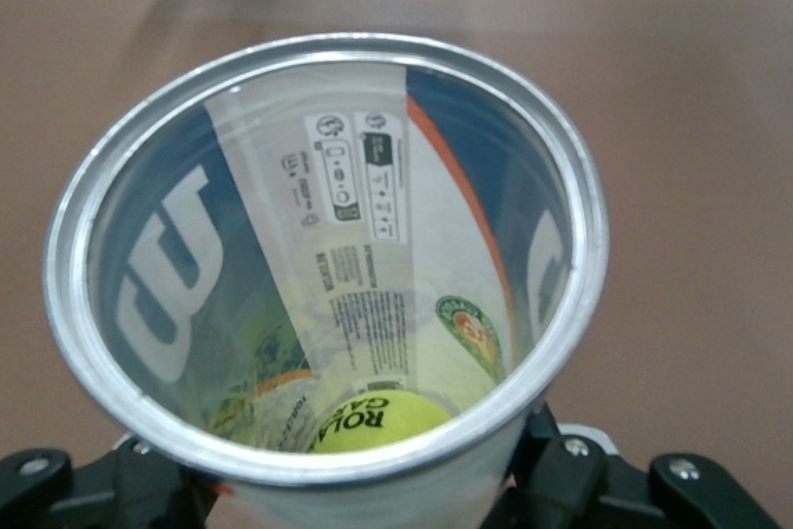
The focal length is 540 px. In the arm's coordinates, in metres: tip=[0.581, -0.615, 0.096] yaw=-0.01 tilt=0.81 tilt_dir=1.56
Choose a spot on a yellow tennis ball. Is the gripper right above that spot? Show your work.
Yellow tennis ball: pixel (375, 418)
Where the gripper would land: (379, 428)
Gap right in the picture ≈ -0.002 m
Gap up in the picture ≈ 0.004 m
Picture right, in the arm's axes = (cos(yaw), sin(yaw)) = (cos(-0.01), sin(-0.01)) = (1.000, -0.010)
Picture up, in the arm's axes = (-sin(yaw), cos(yaw)) = (0.010, 1.000)
Move = gap right × picture right + gap up × picture up = -0.002 × (1.000, -0.010) + 0.004 × (0.010, 1.000) = (-0.002, 0.004) m
Target = tip + move = (0.581, -0.615) + (-0.002, 0.004) = (0.579, -0.611) m
Length of the move = √((-0.002)² + 0.004²) = 0.004 m
Lined up (within 0.02 m)? 0.004 < 0.02, so yes
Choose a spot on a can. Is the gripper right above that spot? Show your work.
Can: pixel (336, 216)
Where the gripper would land: (379, 428)
Gap right in the picture ≈ -0.010 m
Gap up in the picture ≈ 0.037 m
Picture right, in the arm's axes = (cos(yaw), sin(yaw)) = (cos(-0.01), sin(-0.01)) = (1.000, -0.010)
Picture up, in the arm's axes = (-sin(yaw), cos(yaw)) = (0.010, 1.000)
Move = gap right × picture right + gap up × picture up = -0.010 × (1.000, -0.010) + 0.037 × (0.010, 1.000) = (-0.010, 0.037) m
Target = tip + move = (0.581, -0.615) + (-0.010, 0.037) = (0.571, -0.578) m
Length of the move = √((-0.010)² + 0.037²) = 0.038 m
Lined up (within 0.02 m)? 0.038 ≥ 0.02, so no
